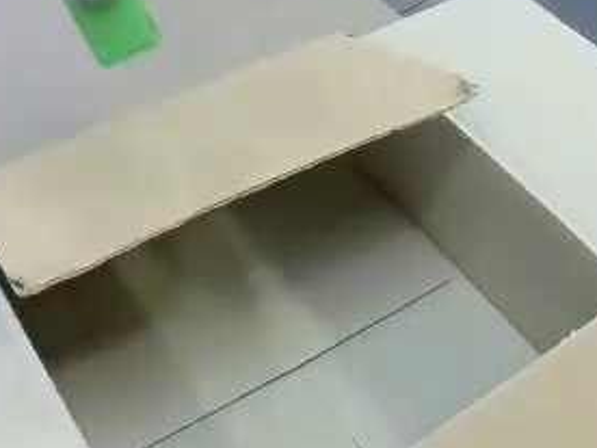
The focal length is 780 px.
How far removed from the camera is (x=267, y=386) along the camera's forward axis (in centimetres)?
42.2

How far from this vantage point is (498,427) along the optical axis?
0.246m

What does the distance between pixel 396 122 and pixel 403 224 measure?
15.7 cm

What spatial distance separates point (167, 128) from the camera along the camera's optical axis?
1.263 feet

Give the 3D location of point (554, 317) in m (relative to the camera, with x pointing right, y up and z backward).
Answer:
(0.141, -0.048, -0.414)

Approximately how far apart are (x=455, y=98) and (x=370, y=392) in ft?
0.544

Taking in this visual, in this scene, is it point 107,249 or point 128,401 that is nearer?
point 107,249

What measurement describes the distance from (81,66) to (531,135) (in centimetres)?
35.2

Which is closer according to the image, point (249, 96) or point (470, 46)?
point (249, 96)

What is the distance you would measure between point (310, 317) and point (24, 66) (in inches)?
12.65

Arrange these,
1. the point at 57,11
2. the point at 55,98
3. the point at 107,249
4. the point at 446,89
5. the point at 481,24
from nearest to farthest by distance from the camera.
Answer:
the point at 107,249 → the point at 446,89 → the point at 481,24 → the point at 55,98 → the point at 57,11

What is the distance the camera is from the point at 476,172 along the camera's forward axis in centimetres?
42.1

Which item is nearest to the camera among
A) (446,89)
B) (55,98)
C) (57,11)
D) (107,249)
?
(107,249)

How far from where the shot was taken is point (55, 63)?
23.40 inches

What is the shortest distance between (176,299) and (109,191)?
5.19 inches

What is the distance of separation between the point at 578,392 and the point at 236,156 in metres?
0.177

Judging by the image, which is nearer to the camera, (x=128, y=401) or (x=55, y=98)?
(x=128, y=401)

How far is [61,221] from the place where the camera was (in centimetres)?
32.1

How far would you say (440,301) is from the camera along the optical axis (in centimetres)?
46.2

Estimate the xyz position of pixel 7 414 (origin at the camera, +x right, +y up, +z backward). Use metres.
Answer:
(-0.120, -0.076, -0.299)

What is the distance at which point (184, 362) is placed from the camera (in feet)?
1.407

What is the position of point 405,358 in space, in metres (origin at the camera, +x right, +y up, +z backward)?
(0.061, -0.075, -0.436)

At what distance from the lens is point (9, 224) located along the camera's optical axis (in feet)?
1.074
